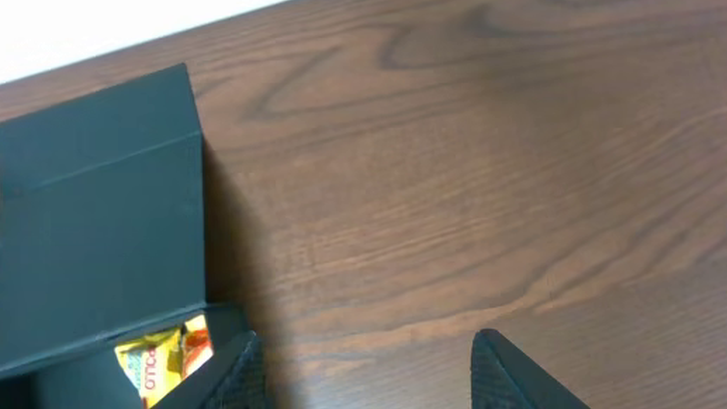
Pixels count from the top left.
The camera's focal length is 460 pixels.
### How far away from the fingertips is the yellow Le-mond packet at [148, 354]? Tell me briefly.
Measured at the fingertips, my distance to the yellow Le-mond packet at [148, 354] is 32.8 cm.

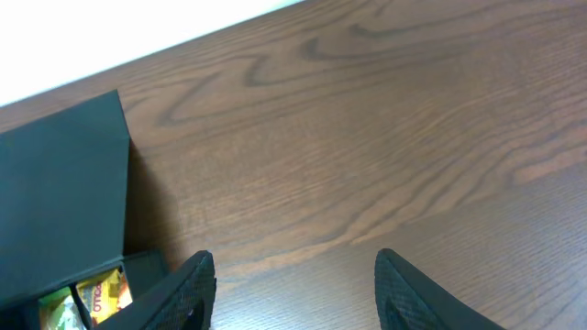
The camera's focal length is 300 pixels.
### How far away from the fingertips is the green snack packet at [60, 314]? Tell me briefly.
Measured at the fingertips, my distance to the green snack packet at [60, 314] is 40.6 cm.

